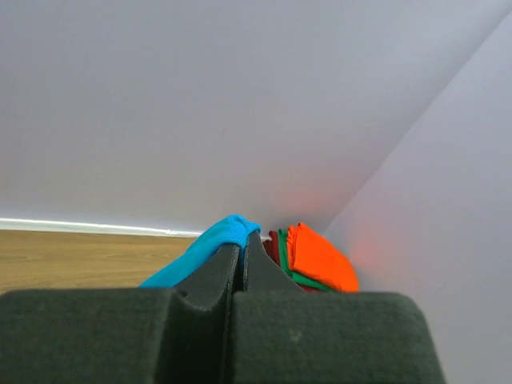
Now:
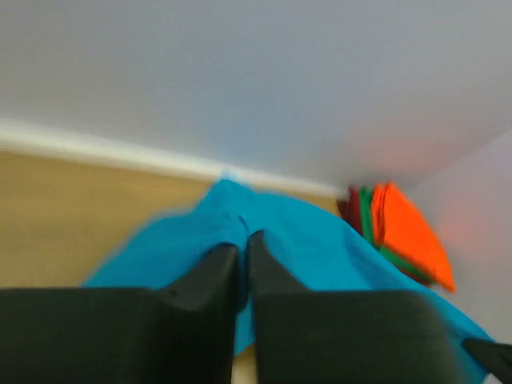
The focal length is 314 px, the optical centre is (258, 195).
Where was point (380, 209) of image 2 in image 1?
[293, 244]
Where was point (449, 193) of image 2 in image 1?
[351, 224]
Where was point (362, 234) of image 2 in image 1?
[279, 265]
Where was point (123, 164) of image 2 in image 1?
[76, 235]
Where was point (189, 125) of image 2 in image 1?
[126, 199]
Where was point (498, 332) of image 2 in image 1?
hidden
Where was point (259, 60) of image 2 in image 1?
[168, 148]
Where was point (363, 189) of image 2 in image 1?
[280, 231]
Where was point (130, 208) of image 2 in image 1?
[83, 266]
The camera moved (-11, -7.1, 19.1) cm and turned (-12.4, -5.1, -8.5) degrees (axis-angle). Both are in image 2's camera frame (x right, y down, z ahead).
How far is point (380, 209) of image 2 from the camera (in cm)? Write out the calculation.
In image 1: (293, 244)
Lens distortion: small
Corrected for the turn = (293, 244) rotated by (12.4, 5.1, 8.5) degrees = (318, 183)
Disparity in x = 318 - 380 = -62 px
Pixels from centre = 318 - 258 = 60 px
Depth = (focal length × move right - pixels from centre × move ahead) / disparity = (314 × (-11) - 60 × 19.1) / (-62) = (-3454 - 1146) / (-62) = -4600 / (-62) = 74.2 cm
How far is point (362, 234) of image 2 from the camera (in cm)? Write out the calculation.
In image 1: (279, 265)
Lens distortion: small
Corrected for the turn = (279, 265) rotated by (12.4, 5.1, 8.5) degrees = (301, 201)
Disparity in x = 301 - 362 = -61 px
Pixels from centre = 301 - 258 = 43 px
Depth = (focal length × move right - pixels from centre × move ahead) / disparity = (314 × (-11) - 43 × 19.1) / (-61) = (-3454 - 821.3) / (-61) = -4275.3 / (-61) = 70.1 cm
